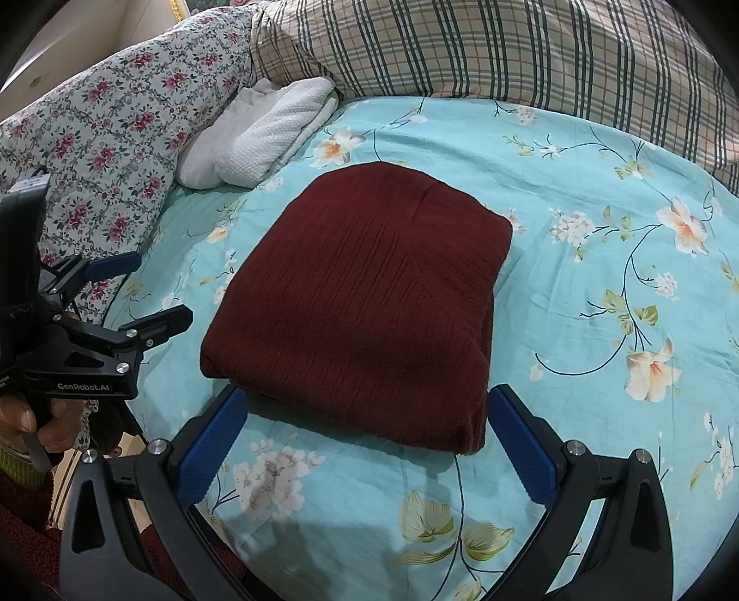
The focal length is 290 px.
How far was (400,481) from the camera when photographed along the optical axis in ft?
0.554

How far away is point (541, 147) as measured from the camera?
0.321 meters

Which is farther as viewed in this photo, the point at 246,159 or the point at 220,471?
the point at 246,159

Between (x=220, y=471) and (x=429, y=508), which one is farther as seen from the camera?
(x=220, y=471)

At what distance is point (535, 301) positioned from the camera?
9.01 inches

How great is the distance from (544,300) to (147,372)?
46.0cm

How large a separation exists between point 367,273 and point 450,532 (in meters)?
0.197

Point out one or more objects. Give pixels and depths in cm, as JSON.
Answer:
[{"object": "sweater", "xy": [365, 305], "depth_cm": 19.4}]

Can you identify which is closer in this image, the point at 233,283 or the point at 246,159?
the point at 233,283

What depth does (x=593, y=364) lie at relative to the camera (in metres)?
0.176

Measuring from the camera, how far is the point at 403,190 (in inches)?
10.93

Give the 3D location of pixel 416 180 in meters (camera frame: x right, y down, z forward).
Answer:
(0.056, -0.135, 0.284)

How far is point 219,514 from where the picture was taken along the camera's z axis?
169 millimetres

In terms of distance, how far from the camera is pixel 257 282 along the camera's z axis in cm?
22.1

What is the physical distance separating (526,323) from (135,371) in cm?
28.4

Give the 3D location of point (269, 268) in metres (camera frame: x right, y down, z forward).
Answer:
(-0.079, -0.030, 0.226)

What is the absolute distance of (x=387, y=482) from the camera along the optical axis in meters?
0.170

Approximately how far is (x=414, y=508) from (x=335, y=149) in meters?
0.521
